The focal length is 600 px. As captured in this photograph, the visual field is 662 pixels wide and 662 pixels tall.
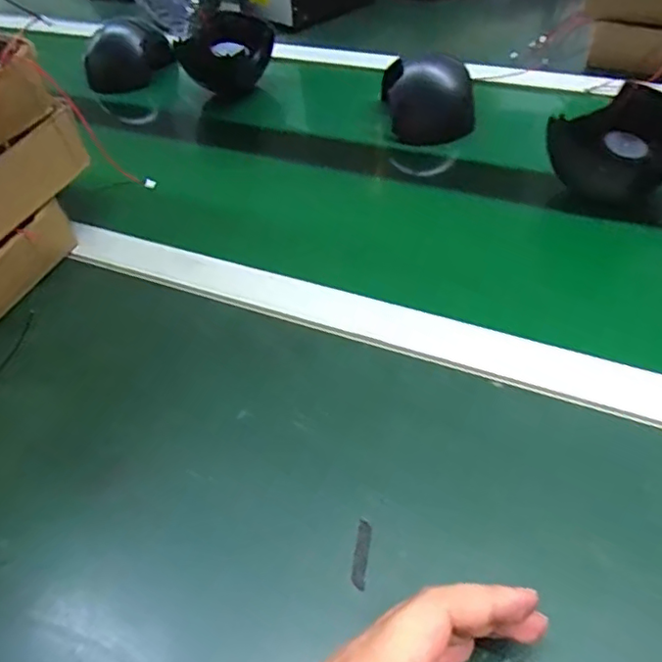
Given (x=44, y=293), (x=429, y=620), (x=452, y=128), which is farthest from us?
(x=452, y=128)

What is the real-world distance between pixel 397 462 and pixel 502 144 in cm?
47.6

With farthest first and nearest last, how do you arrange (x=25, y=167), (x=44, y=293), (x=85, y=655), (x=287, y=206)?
(x=287, y=206), (x=44, y=293), (x=25, y=167), (x=85, y=655)

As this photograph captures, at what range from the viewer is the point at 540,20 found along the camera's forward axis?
95.3 centimetres

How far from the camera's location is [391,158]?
0.733m

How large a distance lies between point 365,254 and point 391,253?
0.033 metres

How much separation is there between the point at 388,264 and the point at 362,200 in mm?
92

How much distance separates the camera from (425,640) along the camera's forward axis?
0.233 m

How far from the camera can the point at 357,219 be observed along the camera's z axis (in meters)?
0.762

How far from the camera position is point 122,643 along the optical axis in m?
0.354

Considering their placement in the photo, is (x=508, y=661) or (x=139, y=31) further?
(x=139, y=31)

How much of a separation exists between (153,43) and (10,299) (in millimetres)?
469

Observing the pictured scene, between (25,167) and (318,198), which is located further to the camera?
(318,198)

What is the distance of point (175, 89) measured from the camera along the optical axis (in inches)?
33.13

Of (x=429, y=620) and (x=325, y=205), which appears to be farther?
(x=325, y=205)

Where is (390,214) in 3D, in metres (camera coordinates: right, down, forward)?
(0.075, -0.146, 0.761)

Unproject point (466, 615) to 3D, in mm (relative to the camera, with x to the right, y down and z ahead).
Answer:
(55, 115, 245)

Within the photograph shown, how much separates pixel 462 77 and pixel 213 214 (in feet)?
1.030

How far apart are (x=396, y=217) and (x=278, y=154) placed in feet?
0.542

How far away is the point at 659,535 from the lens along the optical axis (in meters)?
0.330

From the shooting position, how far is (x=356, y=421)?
1.375 ft

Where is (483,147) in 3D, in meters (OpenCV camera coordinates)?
(0.183, -0.221, 0.726)

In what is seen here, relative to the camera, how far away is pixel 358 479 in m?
0.402
